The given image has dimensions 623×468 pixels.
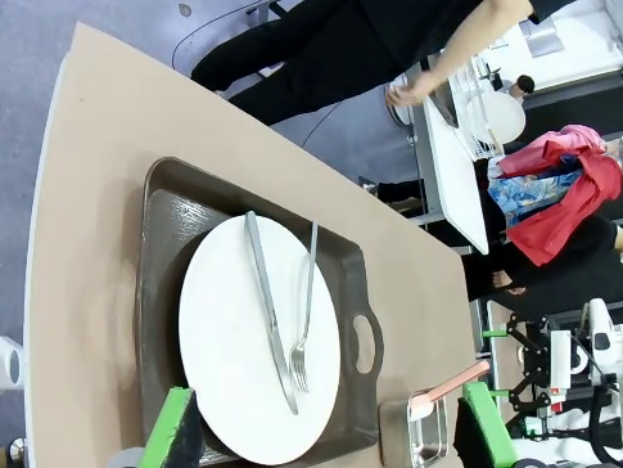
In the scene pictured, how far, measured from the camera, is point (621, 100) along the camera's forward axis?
411.9 centimetres

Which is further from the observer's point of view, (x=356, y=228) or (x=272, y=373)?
(x=356, y=228)

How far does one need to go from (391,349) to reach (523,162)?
172.0 cm

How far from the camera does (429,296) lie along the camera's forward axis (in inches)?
38.47

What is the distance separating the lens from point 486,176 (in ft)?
7.561

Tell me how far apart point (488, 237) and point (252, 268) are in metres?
1.791

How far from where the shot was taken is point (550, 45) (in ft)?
15.342

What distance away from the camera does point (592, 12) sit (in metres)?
4.357

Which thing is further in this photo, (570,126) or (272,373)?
(570,126)

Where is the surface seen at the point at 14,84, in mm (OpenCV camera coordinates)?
(-873, -456, 1137)

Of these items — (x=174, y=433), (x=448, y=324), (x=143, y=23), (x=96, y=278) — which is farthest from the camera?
(x=143, y=23)

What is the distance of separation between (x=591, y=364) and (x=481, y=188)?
1.750 meters

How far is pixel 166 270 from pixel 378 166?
9.987 ft

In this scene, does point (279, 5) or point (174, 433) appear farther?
point (279, 5)

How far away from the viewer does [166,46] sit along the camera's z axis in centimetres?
172.4

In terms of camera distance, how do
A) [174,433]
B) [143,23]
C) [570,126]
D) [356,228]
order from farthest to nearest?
[570,126]
[143,23]
[356,228]
[174,433]

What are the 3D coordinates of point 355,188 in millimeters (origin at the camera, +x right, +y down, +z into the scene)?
(73, -77, 777)

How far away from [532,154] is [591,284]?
2791mm

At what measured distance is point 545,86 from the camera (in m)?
4.677

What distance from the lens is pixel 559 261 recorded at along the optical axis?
1935 millimetres

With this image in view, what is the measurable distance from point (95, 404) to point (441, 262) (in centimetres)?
92.6

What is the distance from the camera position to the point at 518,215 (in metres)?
1.968

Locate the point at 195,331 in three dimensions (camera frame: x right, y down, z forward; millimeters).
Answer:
(-99, 82, 385)
